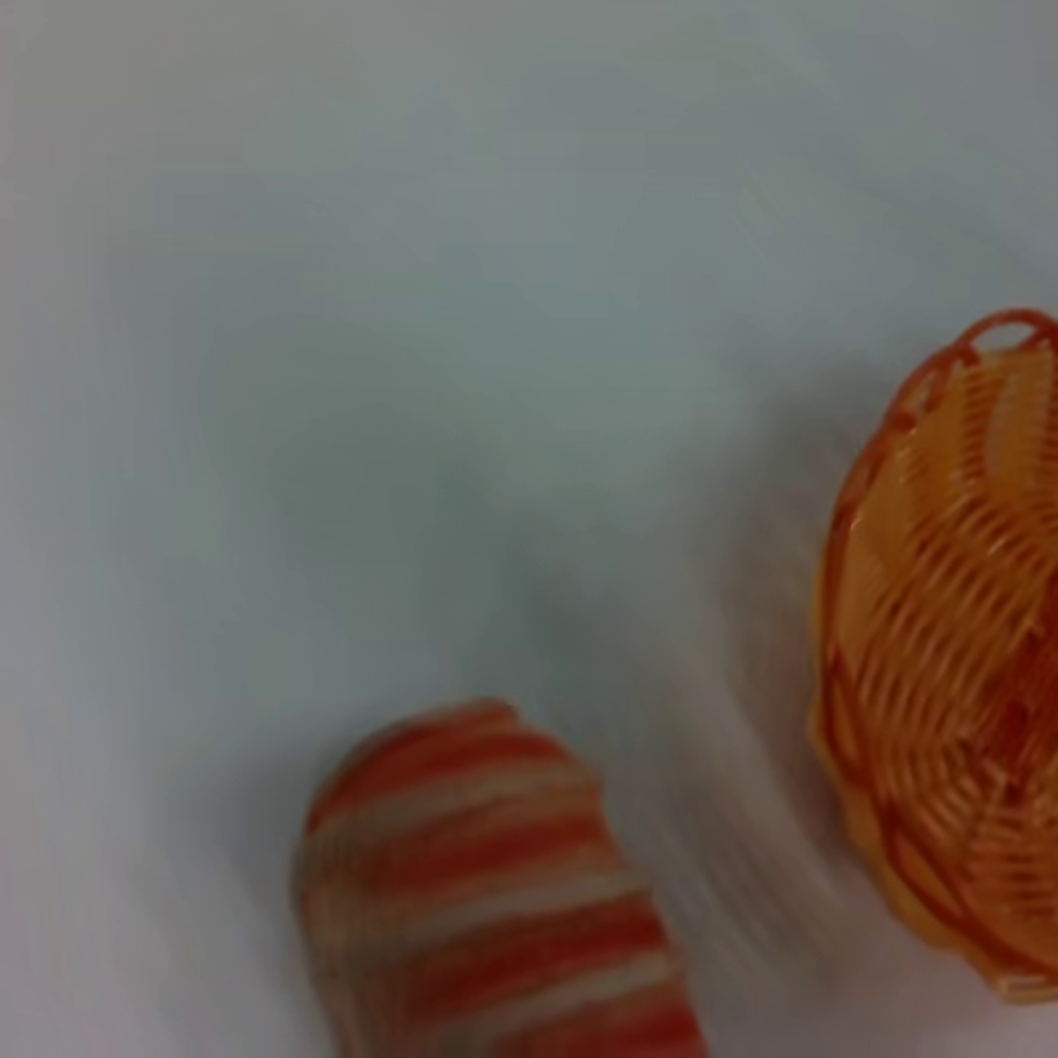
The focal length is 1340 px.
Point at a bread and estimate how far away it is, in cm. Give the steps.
Position in the image: (492, 904)
Edge pixels: (310, 955), (629, 868)
Apparent span = √((629 - 310)² + (955 - 868)²) = 331 px
Physical span ≈ 5.7 cm
Distance = focal length · physical span / apparent span = 1340 · 5.7 / 331 = 23.1 cm
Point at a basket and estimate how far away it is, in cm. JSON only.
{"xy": [1001, 706], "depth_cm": 29.7}
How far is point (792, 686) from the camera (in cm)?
30.2
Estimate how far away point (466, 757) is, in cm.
23.1
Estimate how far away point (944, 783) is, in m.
0.282
